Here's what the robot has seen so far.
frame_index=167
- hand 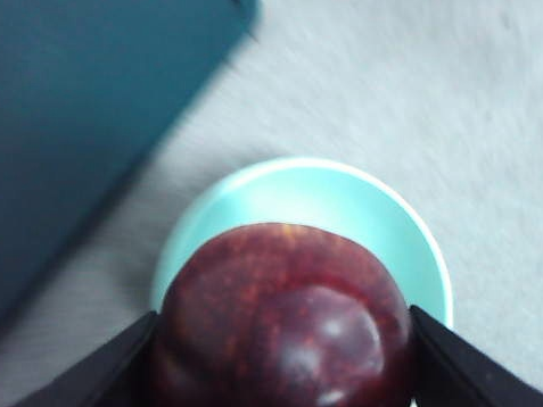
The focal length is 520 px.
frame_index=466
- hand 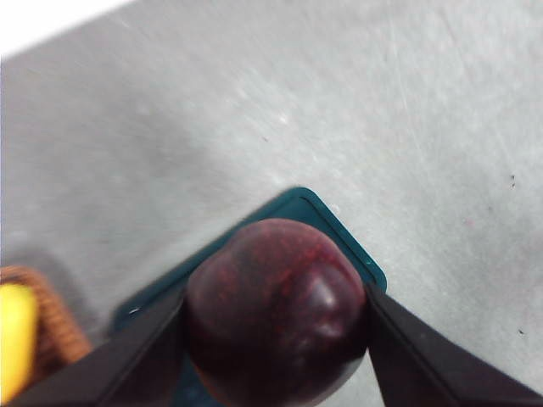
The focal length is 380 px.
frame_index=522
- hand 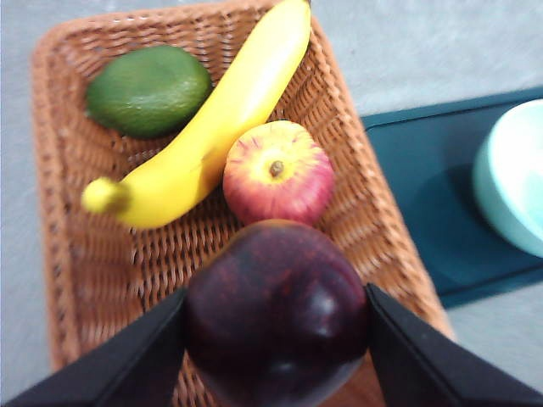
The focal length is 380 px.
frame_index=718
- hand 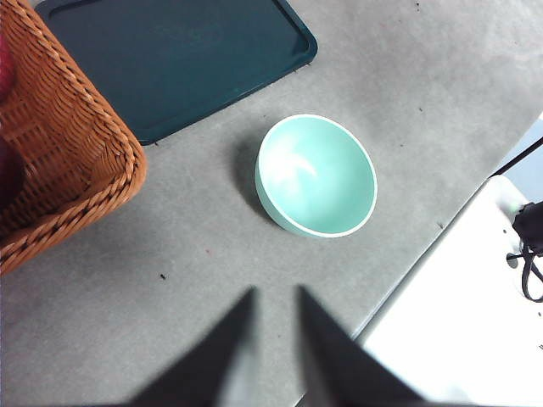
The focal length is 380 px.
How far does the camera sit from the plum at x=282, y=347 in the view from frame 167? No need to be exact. About 4 in
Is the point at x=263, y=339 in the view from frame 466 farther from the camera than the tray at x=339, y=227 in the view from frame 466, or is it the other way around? The tray at x=339, y=227 in the view from frame 466
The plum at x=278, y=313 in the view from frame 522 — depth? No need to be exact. About 4 in
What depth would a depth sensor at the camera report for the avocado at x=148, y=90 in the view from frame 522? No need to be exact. About 10 in
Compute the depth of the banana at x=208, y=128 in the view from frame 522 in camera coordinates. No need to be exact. About 10 in
